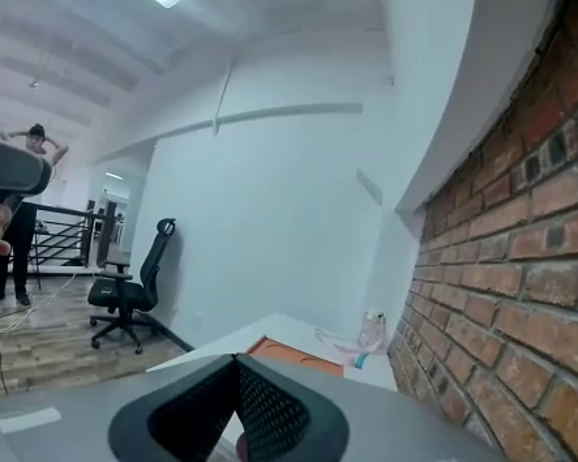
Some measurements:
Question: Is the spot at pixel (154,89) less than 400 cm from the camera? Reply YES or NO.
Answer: YES

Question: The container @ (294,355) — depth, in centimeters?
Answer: 47.9 cm

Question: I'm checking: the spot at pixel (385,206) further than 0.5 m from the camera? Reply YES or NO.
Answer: YES

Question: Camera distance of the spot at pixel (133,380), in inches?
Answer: 1.9 in

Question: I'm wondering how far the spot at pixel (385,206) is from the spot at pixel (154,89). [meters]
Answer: 3.388 m

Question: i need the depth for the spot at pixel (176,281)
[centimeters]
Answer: 153.4 cm

